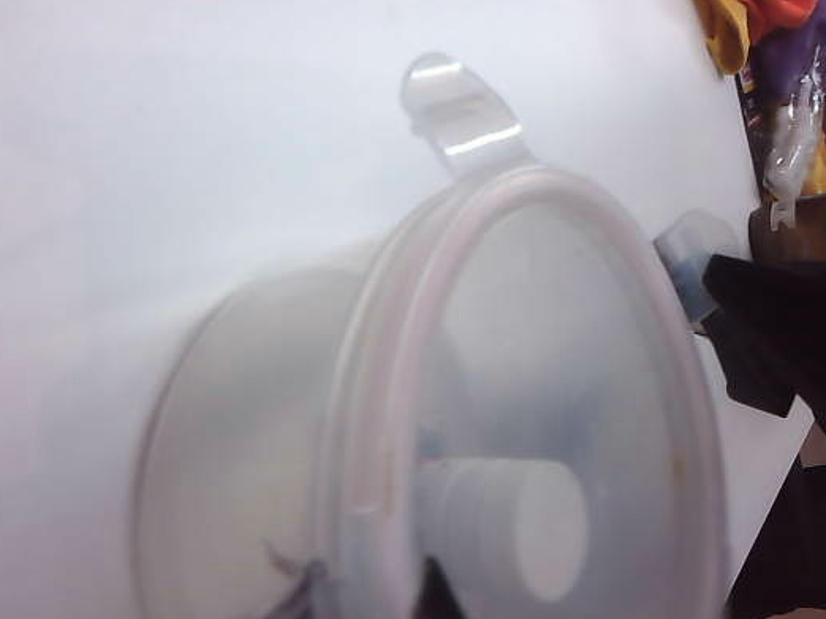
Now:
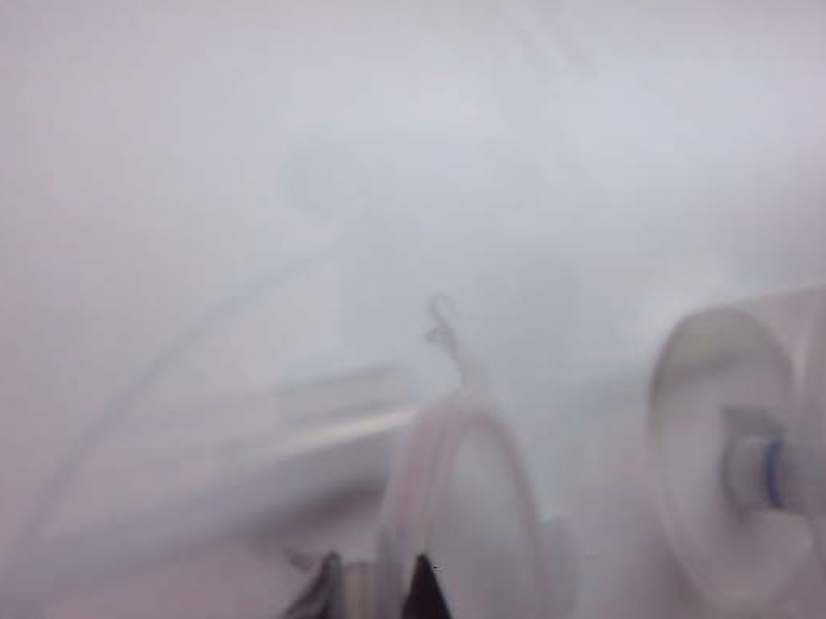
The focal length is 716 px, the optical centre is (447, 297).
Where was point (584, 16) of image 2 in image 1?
out of view
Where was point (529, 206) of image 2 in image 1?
out of view
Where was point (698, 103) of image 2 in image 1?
out of view
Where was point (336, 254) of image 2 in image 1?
out of view
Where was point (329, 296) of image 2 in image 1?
out of view
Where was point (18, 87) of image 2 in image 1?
out of view
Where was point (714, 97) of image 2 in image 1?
out of view
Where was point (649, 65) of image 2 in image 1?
out of view
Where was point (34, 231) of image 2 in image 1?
out of view
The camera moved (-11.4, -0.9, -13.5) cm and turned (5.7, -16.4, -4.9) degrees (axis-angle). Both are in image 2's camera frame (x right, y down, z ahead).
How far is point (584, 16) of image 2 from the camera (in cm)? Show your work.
In image 1: out of view, so can't triangulate
Depth by eye ≈ 32.2 cm
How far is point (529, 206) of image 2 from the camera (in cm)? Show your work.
In image 1: out of view, so can't triangulate
Depth by eye ≈ 28.3 cm
